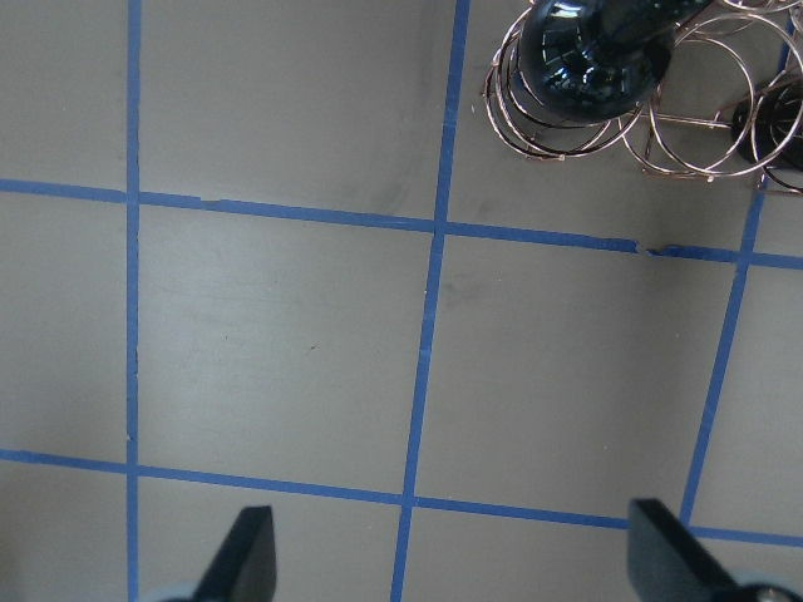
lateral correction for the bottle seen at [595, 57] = Right.
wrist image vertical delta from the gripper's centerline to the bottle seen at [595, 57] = 0.16 metres up.
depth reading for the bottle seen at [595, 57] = 0.25 metres.
